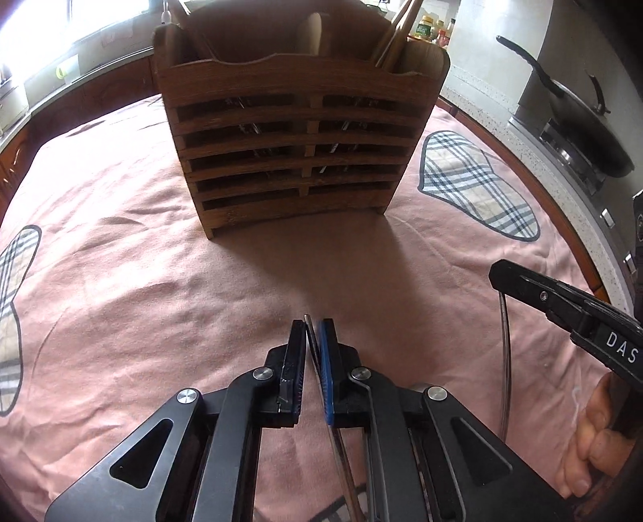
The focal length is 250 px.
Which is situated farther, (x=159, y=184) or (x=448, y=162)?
(x=448, y=162)

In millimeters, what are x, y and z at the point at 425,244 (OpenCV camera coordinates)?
(91, -15, 180)

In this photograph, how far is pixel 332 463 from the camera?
0.095 meters

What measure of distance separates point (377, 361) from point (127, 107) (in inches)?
20.64

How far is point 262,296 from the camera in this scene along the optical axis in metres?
0.142

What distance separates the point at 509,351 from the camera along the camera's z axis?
130 mm

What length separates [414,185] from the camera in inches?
8.63

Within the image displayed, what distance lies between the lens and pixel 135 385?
0.331 feet

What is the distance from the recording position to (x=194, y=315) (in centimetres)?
13.0

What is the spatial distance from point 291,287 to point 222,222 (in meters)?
0.062

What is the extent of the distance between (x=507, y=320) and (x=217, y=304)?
0.672 ft

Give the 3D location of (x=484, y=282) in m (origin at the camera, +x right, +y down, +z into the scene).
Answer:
(0.143, 0.016, 0.165)

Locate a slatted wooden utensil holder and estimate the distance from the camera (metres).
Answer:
(297, 133), 0.115 metres

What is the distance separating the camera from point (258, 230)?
16.7 centimetres

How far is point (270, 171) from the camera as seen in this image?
13.8 cm

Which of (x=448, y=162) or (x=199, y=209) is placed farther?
(x=448, y=162)

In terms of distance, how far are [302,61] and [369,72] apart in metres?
0.033

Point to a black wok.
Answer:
[578,133]

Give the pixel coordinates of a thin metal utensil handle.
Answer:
[309,333]

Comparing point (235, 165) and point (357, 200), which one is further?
point (357, 200)
